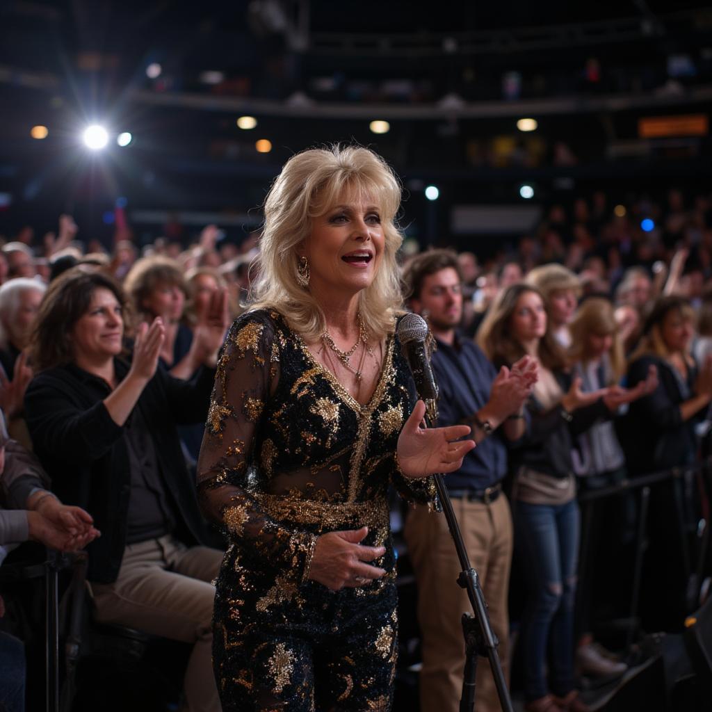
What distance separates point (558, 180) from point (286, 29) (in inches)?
241

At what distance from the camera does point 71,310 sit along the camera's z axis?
2.48 meters

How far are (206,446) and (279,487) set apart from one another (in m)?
0.16

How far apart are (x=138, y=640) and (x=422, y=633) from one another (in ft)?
3.09

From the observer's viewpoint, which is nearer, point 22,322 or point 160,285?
point 22,322

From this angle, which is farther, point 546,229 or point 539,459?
point 546,229

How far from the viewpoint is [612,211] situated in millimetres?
16594

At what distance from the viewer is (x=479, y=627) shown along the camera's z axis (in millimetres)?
1443

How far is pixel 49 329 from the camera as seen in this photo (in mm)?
2506

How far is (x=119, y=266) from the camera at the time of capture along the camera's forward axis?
522cm

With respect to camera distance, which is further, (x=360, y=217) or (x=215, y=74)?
(x=215, y=74)

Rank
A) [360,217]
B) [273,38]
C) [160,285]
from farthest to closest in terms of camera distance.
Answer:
[273,38] → [160,285] → [360,217]

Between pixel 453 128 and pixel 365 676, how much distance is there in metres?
16.6

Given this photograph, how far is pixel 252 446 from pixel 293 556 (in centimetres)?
23

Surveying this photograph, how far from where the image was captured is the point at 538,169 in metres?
16.7

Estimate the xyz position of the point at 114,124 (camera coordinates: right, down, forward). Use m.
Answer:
(-4.31, -4.14, 15.36)

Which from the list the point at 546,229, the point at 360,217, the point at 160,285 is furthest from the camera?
the point at 546,229

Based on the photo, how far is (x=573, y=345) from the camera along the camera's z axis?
3.83 meters

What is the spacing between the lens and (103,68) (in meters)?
14.6

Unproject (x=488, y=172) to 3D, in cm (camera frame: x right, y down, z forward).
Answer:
(263, -365, 1708)

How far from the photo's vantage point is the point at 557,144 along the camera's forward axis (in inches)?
679

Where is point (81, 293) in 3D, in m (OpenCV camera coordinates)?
(-0.81, -0.18, 2.53)

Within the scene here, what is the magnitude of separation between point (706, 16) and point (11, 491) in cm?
1642
